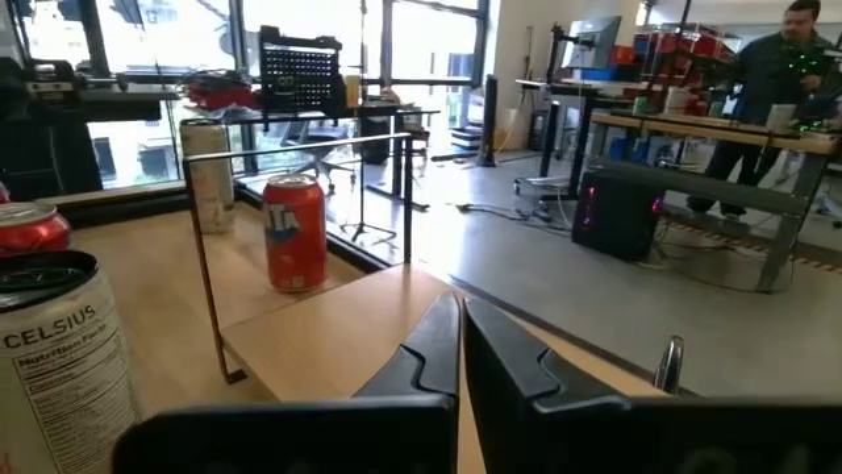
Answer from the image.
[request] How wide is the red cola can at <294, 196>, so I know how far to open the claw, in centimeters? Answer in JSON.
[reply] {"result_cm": 6.1}
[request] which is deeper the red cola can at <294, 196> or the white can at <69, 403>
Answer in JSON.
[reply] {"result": "red cola can"}
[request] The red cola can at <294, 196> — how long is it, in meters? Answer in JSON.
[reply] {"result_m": 0.126}
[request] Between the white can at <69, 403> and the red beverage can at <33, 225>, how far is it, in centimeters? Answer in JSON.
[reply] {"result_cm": 21.8}
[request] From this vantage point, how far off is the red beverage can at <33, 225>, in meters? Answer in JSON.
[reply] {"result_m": 0.313}
